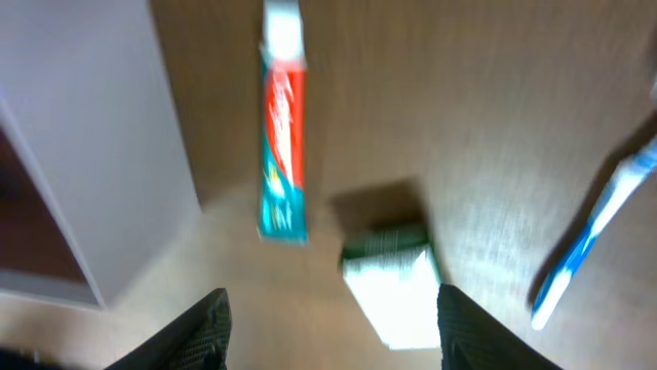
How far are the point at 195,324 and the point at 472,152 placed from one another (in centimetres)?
16.0

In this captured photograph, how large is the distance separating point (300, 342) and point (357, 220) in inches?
5.95

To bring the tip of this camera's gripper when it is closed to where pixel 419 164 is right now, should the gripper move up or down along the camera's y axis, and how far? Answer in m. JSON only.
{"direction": "up", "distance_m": 0.046}

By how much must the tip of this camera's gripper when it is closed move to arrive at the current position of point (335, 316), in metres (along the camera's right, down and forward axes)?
(0.008, 0.073, 0.177)

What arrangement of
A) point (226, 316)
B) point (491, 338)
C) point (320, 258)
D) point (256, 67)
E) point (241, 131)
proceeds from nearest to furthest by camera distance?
point (491, 338) → point (226, 316) → point (256, 67) → point (241, 131) → point (320, 258)

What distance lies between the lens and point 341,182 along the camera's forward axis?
8.20 inches

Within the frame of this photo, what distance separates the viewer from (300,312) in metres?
0.28

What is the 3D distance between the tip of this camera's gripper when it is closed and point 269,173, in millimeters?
116

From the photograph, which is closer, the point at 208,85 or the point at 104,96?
the point at 104,96

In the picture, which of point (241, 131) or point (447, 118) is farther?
point (241, 131)

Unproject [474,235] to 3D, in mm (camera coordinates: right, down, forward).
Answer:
(92, 32, 205)

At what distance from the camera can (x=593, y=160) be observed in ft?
0.55

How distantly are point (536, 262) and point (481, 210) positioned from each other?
51 mm

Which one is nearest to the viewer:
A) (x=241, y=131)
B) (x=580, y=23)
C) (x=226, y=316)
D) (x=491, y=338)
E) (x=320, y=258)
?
(x=491, y=338)

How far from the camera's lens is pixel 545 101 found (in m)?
0.16

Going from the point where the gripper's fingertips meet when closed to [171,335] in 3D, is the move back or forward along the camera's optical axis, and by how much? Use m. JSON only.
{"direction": "back", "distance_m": 0.028}

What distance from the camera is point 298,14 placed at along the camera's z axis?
154 mm

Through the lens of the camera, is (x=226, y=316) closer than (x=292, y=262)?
Yes

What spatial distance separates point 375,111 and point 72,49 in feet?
0.46

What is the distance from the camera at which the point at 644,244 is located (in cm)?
18.3

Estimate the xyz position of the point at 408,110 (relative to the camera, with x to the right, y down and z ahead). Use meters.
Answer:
(0.044, -0.039, 0.177)

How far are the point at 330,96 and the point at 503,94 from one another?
3.44 inches

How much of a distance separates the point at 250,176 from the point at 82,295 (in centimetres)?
11.2

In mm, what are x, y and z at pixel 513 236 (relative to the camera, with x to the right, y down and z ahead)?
(113, 32, 199)

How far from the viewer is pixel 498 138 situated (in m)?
0.17

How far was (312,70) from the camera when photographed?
178mm

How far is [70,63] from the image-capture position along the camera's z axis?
13.8cm
